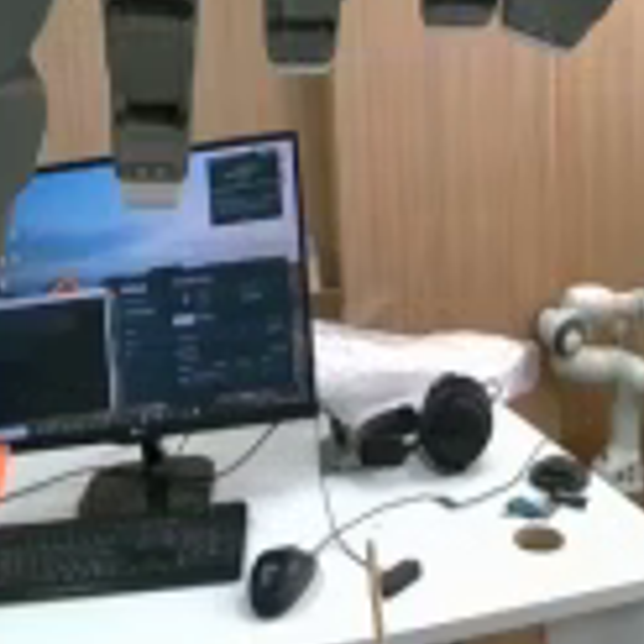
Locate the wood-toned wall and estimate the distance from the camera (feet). (x=416, y=196), 8.8 feet
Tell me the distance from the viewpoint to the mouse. roughly 2.7 feet
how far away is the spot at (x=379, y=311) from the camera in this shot roughly 8.2 feet
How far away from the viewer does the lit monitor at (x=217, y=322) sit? roughly 3.5 feet
